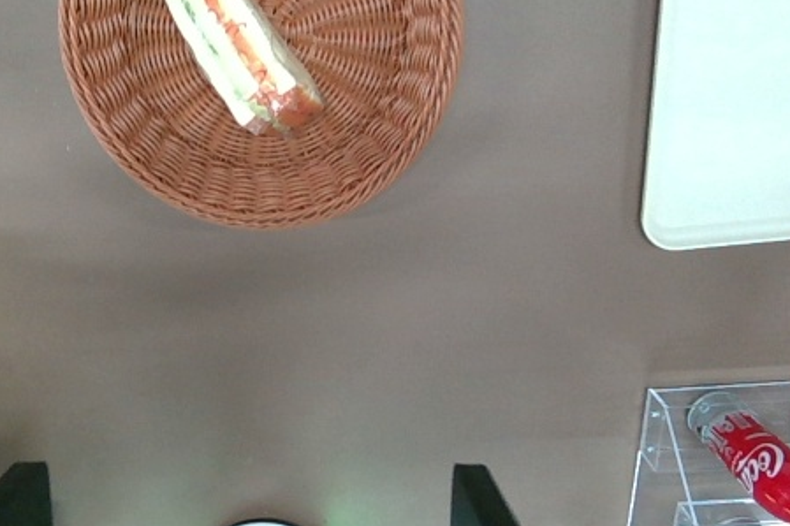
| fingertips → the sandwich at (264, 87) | 0.32m |
